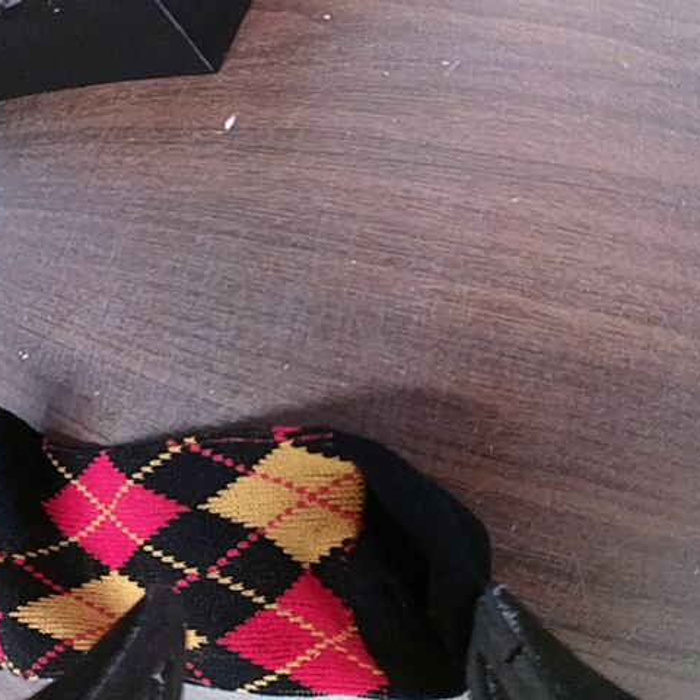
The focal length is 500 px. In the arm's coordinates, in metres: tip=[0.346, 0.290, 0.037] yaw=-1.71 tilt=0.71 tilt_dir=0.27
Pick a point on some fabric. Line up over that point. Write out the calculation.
Fabric: at (327, 572)
Where the gripper would land: (340, 598)
Error right in the picture ≈ -0.004 m
Error up in the picture ≈ 0.006 m
Picture right, in the arm's axes = (cos(yaw), sin(yaw)) = (cos(-1.71), sin(-1.71)) = (-0.139, -0.990)
Picture up, in the arm's axes = (-sin(yaw), cos(yaw)) = (0.990, -0.139)
Move = error right · picture right + error up · picture up = -0.004 · (-0.139, -0.990) + 0.006 · (0.990, -0.139) = (0.006, 0.003) m
Goal = tip + move = (0.346, 0.290) + (0.006, 0.003) = (0.352, 0.293) m
Length of the move = √(0.006² + 0.003²) = 0.007 m
Lined up to begin with (within 0.02 m)? 0.007 < 0.02, so yes
